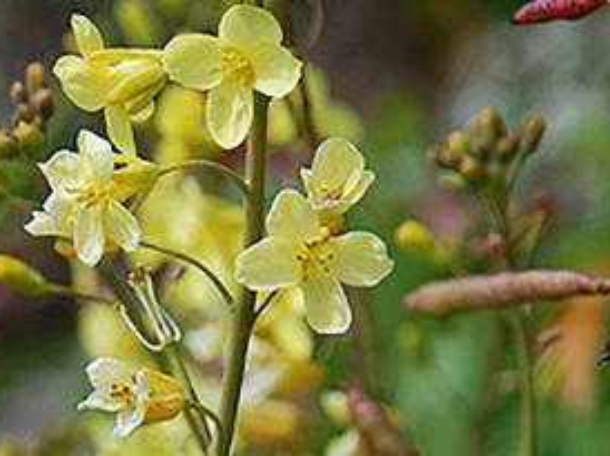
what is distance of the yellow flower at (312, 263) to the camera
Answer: Close to 400 millimeters.
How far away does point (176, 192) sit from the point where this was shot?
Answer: The camera is 546 millimeters from point (176, 192).
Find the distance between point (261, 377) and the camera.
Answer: 534 millimeters, roughly.
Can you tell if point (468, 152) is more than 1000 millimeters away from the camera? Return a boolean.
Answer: false
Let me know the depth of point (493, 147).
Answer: Somewhere near 498 millimeters.
